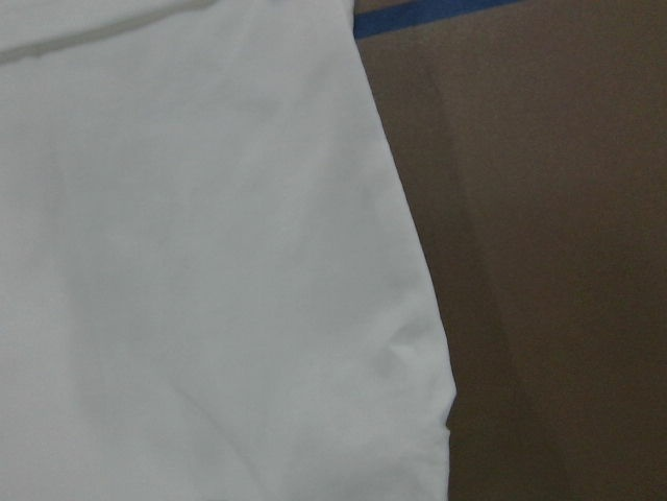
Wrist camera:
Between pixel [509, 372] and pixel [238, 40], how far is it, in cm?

16.4

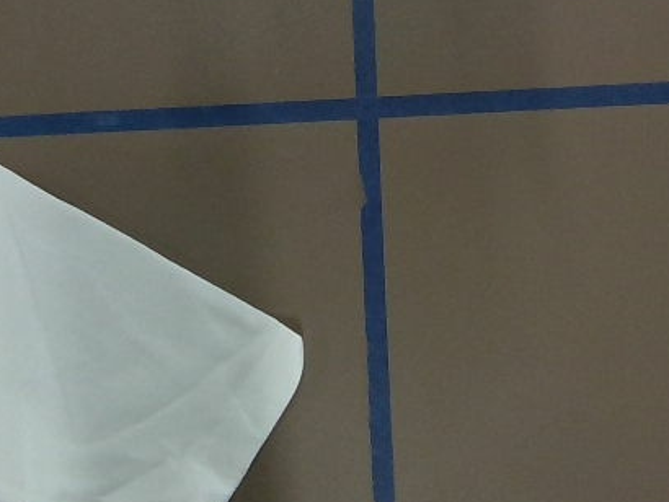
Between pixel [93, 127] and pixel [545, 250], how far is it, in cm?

21.6

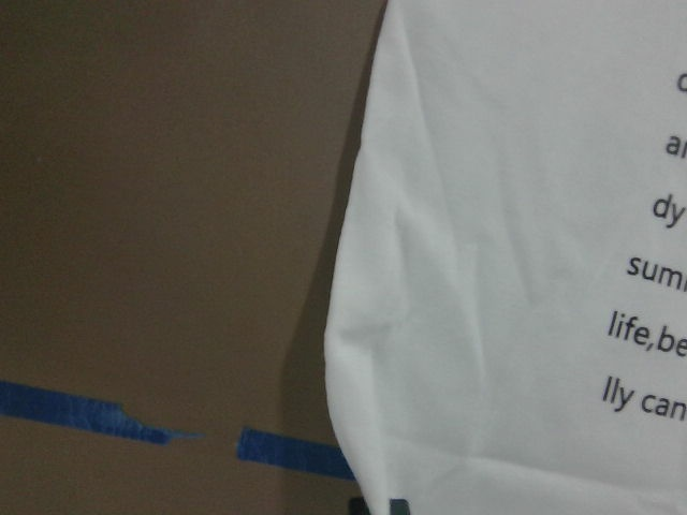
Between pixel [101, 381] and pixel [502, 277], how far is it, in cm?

13.0

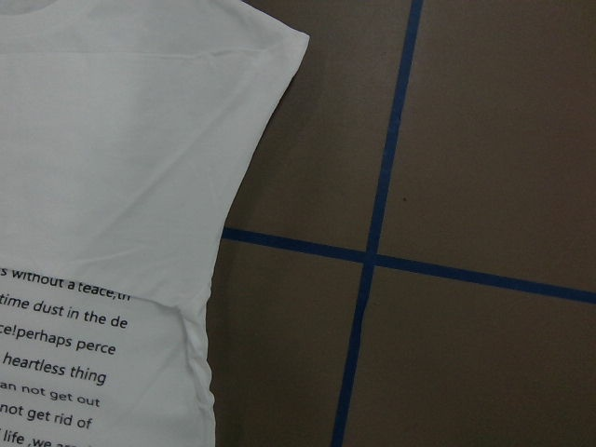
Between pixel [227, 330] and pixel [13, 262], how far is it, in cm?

18.7

